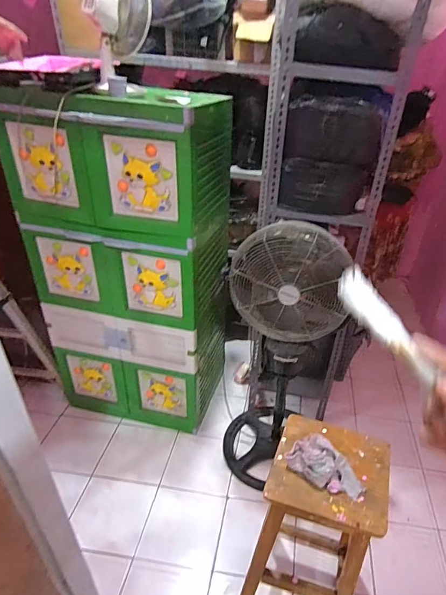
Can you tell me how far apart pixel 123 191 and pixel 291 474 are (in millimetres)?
1071

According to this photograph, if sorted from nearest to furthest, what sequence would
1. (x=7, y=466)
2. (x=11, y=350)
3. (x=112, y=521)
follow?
(x=7, y=466) → (x=112, y=521) → (x=11, y=350)

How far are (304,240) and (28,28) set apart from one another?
72.22 inches

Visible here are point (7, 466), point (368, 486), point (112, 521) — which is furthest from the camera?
point (112, 521)

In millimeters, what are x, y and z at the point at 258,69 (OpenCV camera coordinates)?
(183, -1069, 1959)

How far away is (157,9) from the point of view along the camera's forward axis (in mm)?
1918

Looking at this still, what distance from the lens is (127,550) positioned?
5.184ft

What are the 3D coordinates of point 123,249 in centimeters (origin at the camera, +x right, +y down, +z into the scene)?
(-37.5, -17.4, 157.7)

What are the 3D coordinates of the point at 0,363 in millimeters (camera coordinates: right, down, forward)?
(-288, 90, 537)

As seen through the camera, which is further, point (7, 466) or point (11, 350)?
point (11, 350)

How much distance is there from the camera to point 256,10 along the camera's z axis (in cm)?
184.3

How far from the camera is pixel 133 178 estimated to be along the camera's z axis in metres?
1.399

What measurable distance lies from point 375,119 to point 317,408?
4.465ft

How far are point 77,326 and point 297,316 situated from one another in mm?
1070

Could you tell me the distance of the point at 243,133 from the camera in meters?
2.136

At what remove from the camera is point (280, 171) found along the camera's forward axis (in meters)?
1.485

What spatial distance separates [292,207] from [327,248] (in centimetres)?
26.2

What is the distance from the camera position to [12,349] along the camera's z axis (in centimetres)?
201.9

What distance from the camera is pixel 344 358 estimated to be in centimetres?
183.7

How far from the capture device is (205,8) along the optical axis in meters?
1.797

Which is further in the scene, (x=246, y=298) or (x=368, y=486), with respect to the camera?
(x=246, y=298)

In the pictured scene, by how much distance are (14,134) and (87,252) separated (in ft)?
1.477

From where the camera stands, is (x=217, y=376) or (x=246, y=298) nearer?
(x=246, y=298)
